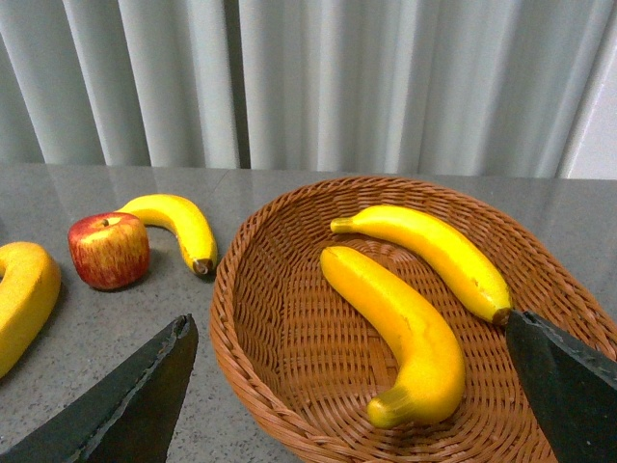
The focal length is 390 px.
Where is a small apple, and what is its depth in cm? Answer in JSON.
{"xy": [108, 243], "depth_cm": 33.6}
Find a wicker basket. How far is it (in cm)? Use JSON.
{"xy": [301, 357], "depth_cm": 27.1}
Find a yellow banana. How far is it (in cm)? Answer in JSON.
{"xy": [29, 270], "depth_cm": 32.5}
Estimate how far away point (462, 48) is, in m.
0.553
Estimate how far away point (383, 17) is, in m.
0.540
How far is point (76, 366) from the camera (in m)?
0.286
